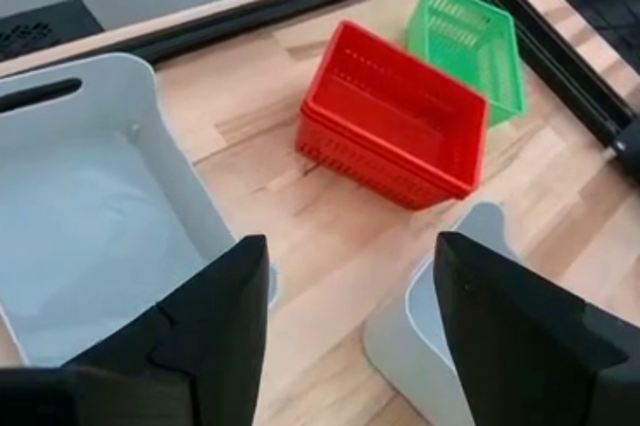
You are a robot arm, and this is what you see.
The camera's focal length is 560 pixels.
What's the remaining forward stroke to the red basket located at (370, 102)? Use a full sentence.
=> The fingertips would draw even with the red basket located at (370, 102) after a forward move of 17 in.
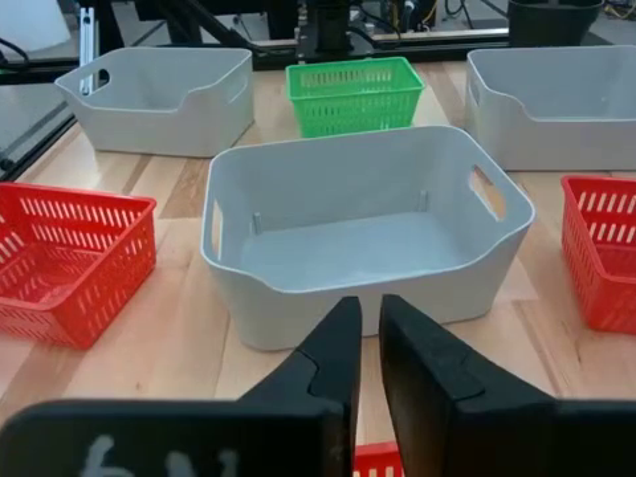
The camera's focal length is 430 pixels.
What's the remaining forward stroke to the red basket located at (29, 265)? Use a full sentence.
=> The fingertips would draw even with the red basket located at (29, 265) after a forward move of 9 in.
